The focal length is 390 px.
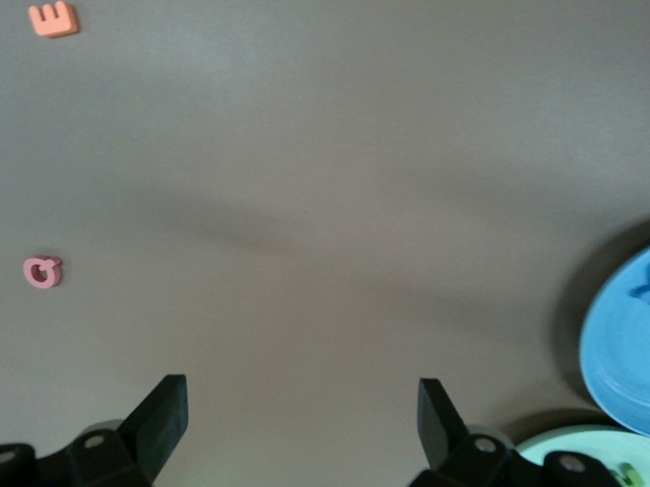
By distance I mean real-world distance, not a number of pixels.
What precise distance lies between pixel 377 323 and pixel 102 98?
0.304 metres

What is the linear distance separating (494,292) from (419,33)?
21.5 centimetres

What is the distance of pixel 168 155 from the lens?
0.333m

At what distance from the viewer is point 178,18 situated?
29.9 cm

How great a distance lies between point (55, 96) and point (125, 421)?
0.324 meters

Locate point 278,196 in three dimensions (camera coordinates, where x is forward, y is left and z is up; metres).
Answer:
(0.333, 0.042, 0.044)

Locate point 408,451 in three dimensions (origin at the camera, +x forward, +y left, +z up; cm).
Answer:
(40.1, -8.3, -20.9)

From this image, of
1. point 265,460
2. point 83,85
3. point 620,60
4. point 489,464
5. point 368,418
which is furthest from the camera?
point 265,460

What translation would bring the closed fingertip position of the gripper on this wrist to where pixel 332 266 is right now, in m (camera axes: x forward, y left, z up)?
(0.182, -0.014, 0.046)

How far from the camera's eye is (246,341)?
382 millimetres

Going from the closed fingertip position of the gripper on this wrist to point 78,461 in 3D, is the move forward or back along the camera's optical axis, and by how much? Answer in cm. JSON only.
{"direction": "back", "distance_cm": 6.4}

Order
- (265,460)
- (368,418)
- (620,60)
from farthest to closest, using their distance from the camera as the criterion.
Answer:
(265,460) → (368,418) → (620,60)

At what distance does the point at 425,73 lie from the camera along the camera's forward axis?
290 mm

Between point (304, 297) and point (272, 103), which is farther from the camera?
point (304, 297)

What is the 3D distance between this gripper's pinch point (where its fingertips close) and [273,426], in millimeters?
281

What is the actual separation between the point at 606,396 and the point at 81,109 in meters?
0.508

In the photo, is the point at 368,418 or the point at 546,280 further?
the point at 368,418

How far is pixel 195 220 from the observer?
0.349 metres

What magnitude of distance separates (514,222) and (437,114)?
0.107 m

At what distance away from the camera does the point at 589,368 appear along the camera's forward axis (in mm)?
325

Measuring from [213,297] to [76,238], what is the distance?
0.464 ft

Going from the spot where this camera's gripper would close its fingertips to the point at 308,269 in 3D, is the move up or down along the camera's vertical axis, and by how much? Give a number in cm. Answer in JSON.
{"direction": "up", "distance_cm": 4.3}

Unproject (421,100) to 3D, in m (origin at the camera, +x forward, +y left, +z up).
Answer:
(0.296, -0.071, 0.111)

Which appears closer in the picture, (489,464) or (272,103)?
(489,464)

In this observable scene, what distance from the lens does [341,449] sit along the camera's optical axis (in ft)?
1.346

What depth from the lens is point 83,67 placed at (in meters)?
0.319

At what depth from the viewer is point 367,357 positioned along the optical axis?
371 millimetres
